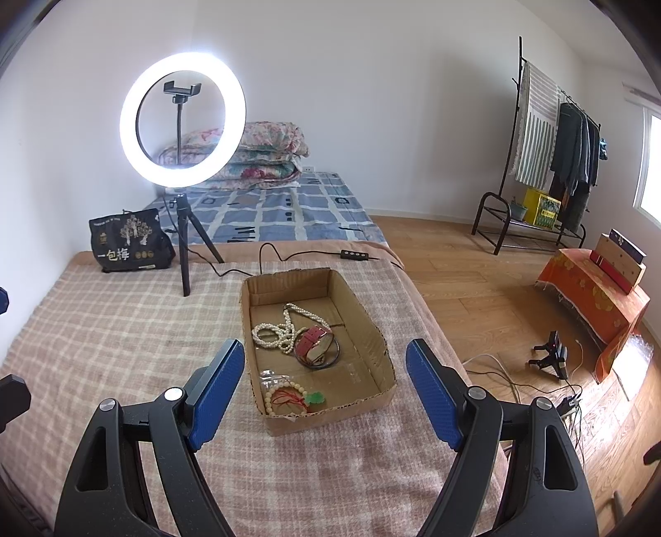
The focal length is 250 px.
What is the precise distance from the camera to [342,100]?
1.320 metres

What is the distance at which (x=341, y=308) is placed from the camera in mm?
438

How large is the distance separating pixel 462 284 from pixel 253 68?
68.22 inches

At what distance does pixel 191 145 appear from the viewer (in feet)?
3.073

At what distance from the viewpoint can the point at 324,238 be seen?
732 mm

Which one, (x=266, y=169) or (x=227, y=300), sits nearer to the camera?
(x=227, y=300)

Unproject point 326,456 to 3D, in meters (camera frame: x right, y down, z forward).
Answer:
(0.002, 0.212, 0.242)

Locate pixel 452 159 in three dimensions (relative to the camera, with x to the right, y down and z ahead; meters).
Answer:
(0.950, -0.858, 1.582)

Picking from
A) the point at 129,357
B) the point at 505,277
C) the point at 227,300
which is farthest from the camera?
the point at 505,277

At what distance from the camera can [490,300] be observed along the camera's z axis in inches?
41.31

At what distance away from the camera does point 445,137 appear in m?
1.484

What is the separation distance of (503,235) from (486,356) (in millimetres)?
1027

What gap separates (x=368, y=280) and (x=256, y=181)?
0.854 m

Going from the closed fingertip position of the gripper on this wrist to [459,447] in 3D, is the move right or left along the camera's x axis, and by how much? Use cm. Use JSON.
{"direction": "right", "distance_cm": 4.0}

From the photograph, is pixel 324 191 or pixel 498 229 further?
pixel 498 229

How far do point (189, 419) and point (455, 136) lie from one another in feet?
6.629

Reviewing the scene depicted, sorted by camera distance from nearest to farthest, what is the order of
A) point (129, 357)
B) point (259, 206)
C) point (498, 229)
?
point (129, 357)
point (259, 206)
point (498, 229)

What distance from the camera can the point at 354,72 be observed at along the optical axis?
1210 millimetres

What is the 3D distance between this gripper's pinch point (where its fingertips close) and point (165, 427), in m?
0.090

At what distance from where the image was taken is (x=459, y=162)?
1.594 metres

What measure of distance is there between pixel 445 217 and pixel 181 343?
6.590ft

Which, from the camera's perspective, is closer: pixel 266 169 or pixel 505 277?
pixel 266 169

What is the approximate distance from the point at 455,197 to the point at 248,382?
6.521ft

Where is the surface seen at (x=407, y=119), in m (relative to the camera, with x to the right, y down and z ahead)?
(0.550, -1.034, 1.413)

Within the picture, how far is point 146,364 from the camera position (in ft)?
1.017

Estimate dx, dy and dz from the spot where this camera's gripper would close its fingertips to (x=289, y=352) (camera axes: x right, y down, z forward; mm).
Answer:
(-54, 78, 232)

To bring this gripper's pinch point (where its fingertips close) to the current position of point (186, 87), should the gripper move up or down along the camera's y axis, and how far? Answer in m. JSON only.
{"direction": "up", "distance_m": 0.346}
